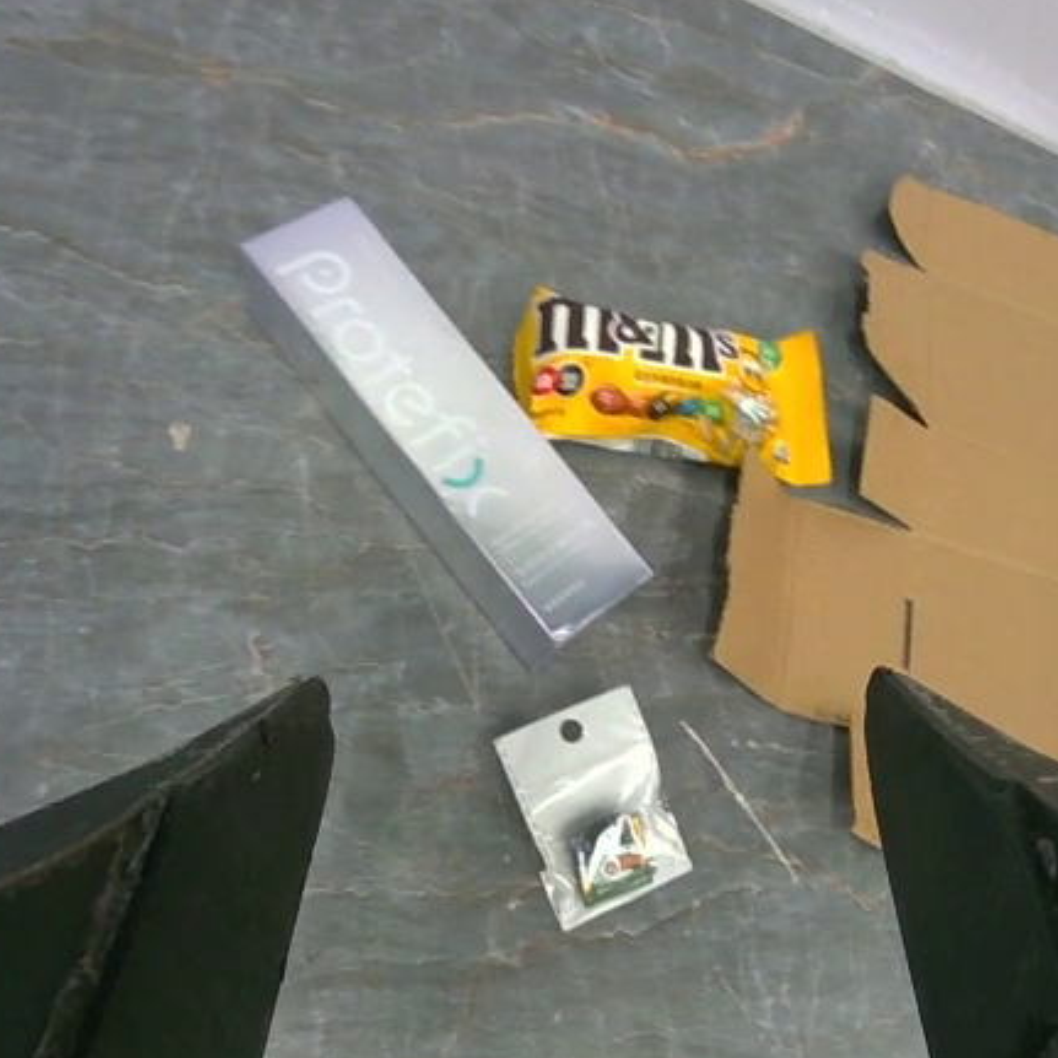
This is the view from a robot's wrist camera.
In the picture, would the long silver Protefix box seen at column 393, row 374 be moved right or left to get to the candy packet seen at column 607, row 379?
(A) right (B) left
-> (A) right
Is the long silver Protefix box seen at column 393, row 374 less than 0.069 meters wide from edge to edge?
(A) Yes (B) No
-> (A) Yes
